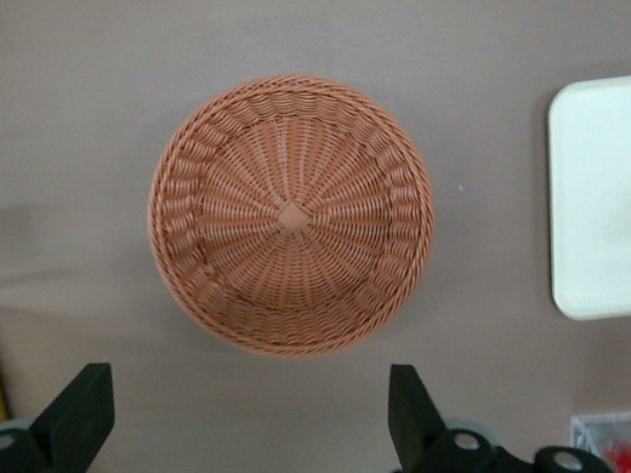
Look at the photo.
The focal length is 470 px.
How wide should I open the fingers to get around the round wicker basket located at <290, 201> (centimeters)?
Somewhere near 29.0 cm.

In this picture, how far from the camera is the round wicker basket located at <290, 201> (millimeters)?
Roughly 525 mm.

